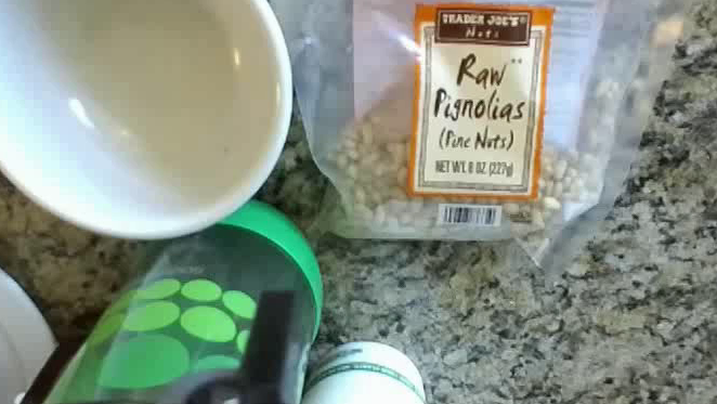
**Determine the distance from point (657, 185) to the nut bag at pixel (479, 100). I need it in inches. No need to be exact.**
Around 4 in

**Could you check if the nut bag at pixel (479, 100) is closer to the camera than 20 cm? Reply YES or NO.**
NO

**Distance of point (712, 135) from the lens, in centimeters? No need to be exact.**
Around 37 cm

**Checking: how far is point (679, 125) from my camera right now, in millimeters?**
Around 370 mm

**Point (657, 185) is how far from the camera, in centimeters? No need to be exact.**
Around 38 cm

